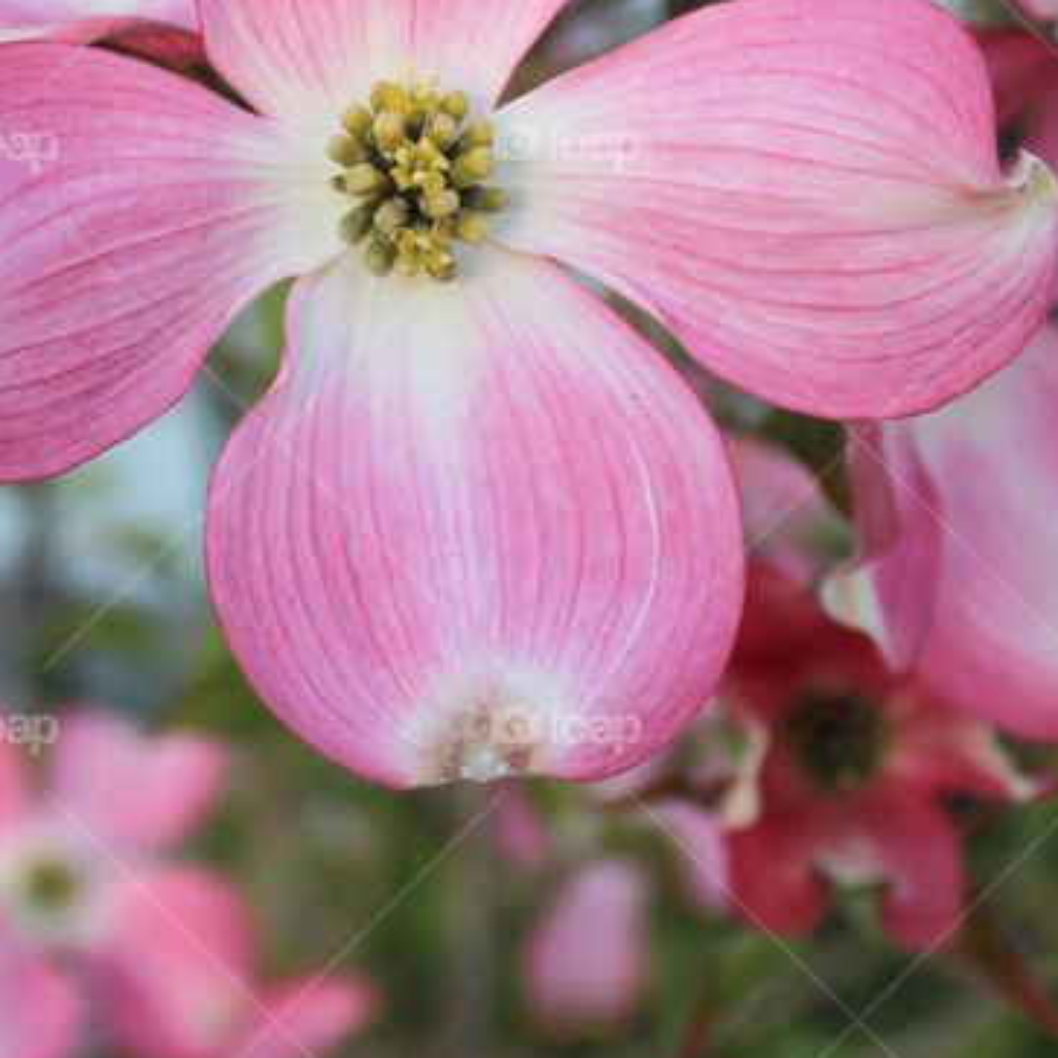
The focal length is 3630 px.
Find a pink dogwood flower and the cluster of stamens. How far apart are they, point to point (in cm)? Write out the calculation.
Pink dogwood flower: pixel (447, 202), depth ≈ 26.9 cm
Cluster of stamens: pixel (415, 179), depth ≈ 26.8 cm
Offset in the image plane ≈ 0.3 cm
Depth offset = 26.9 − 26.8 = 0.1 cm
Straight-line distance = √(offset in the image plane² + depth offset²) = √(0.3² + 0.1²) = 0.3 cm
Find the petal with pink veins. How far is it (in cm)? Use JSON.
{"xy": [797, 196], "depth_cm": 25.6}
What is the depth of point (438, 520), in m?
0.258
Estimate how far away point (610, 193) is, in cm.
26.7
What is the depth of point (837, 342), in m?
0.256
